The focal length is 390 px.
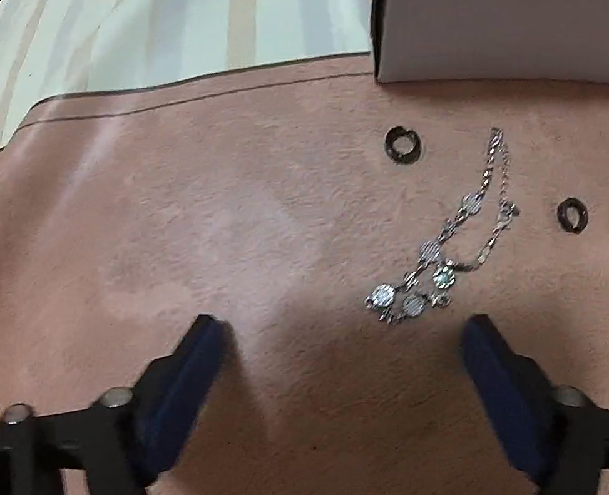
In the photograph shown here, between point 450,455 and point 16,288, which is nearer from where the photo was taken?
point 450,455

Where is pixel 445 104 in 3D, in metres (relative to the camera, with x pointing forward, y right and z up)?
(0.137, 0.055, 0.056)

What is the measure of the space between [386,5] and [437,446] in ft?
0.473

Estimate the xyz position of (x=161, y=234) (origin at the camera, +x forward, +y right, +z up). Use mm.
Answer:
(138, -54, 4)

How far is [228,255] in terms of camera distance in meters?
0.134

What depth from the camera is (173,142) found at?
0.478ft

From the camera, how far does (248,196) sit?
0.451 feet

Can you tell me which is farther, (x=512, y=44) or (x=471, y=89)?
(x=471, y=89)

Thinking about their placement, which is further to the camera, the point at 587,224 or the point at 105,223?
the point at 105,223

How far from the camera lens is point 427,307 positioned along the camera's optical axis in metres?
0.123

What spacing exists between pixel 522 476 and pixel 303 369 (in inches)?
3.63

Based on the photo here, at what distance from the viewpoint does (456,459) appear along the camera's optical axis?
0.365 ft

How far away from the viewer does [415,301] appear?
123 millimetres

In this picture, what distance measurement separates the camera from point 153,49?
15.3cm

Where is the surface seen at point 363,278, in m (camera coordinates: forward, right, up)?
(0.127, 0.020, -0.011)

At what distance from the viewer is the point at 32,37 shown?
0.583ft

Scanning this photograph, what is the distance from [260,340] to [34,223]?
4.53 inches

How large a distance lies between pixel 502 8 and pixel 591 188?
82mm

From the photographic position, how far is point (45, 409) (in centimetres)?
12.9

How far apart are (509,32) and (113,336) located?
7.22 inches
